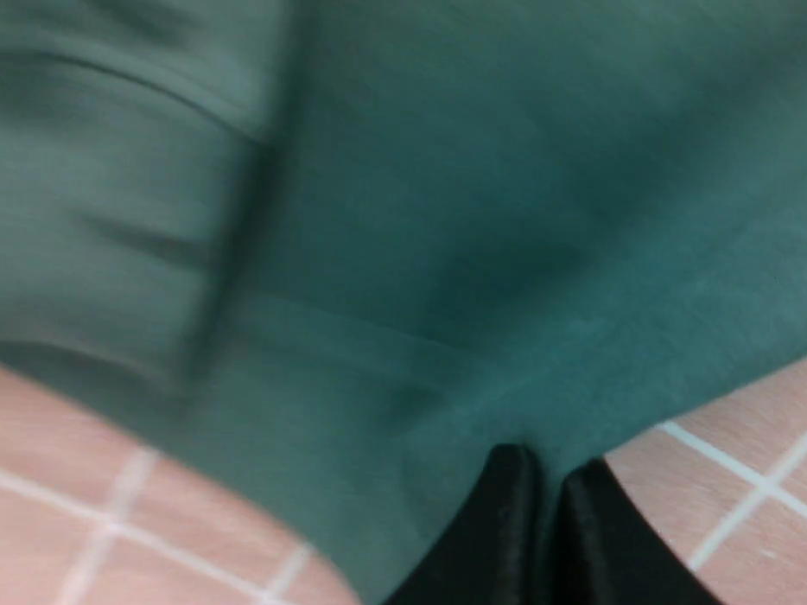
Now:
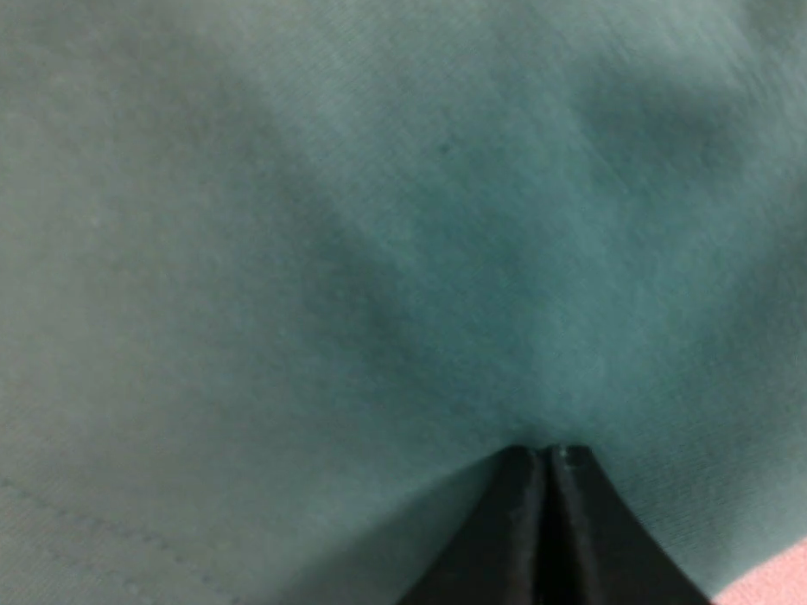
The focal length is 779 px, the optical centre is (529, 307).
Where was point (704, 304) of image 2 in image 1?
out of view
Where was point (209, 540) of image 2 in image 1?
out of view
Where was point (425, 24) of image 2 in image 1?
out of view
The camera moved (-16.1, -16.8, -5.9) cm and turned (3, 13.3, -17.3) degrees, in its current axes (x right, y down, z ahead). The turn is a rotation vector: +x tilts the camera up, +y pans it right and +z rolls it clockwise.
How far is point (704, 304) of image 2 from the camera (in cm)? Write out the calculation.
Same point in image 1: out of view, so can't triangulate
Depth ≈ 10.6 cm
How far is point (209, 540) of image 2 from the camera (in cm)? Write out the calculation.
Same point in image 1: out of view, so can't triangulate
Depth ≈ 11.1 cm
